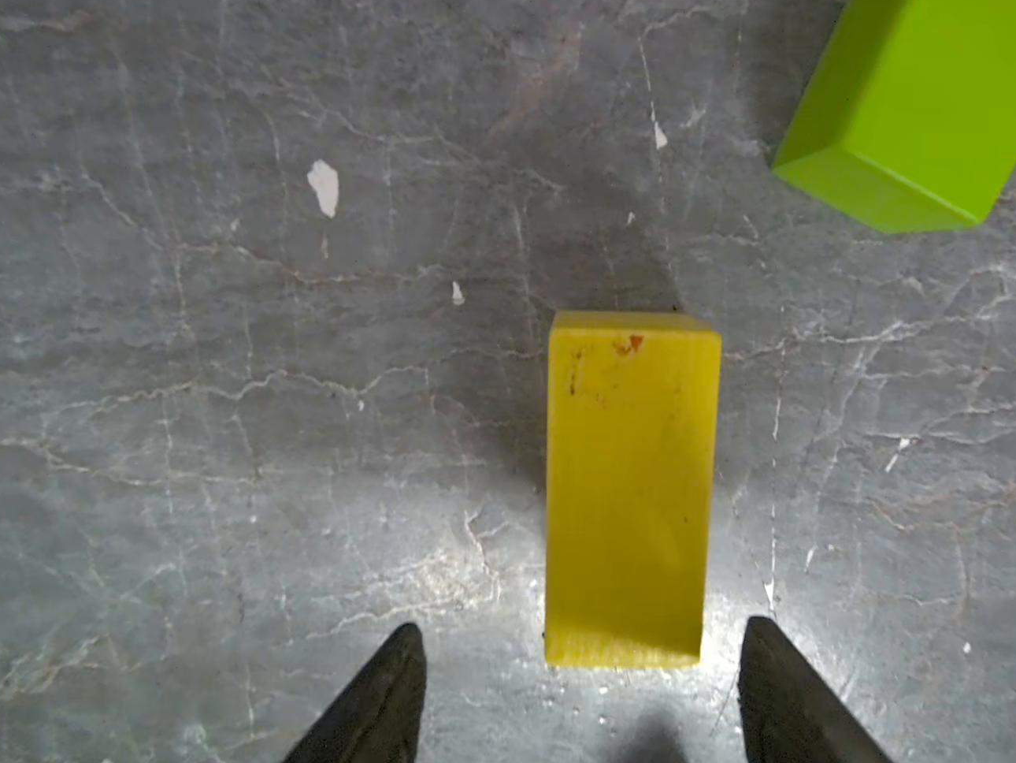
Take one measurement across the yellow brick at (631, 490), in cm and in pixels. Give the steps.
Real size ~ 2.9 cm
Endpoints: (547, 488), (710, 492)
Size in pixels = sqrt((710 - 547)**2 + (492 - 488)**2) = 163 px
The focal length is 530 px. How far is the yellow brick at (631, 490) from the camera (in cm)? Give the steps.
Depth = focal length * real size / size in pixels = 530 * 2.9 / 163 = 9.4 cm
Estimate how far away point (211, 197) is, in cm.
11.1
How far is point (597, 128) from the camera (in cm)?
11.0
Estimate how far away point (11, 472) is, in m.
0.12
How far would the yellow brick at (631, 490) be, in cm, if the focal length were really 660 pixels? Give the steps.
Depth = focal length * real size / size in pixels = 660 * 2.9 / 163 = 11.7 cm
